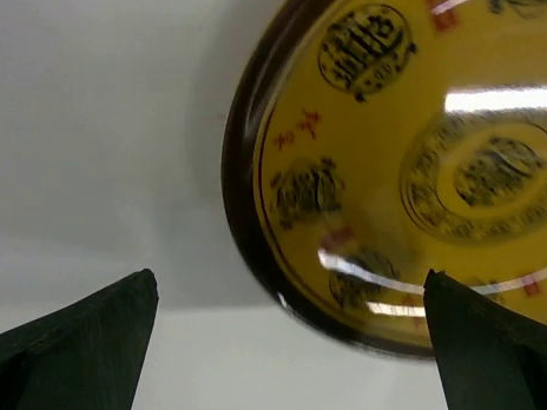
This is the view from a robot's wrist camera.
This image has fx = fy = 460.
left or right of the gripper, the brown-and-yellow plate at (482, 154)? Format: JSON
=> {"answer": "right"}
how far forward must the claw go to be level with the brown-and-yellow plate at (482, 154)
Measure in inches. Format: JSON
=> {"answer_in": 0.6}
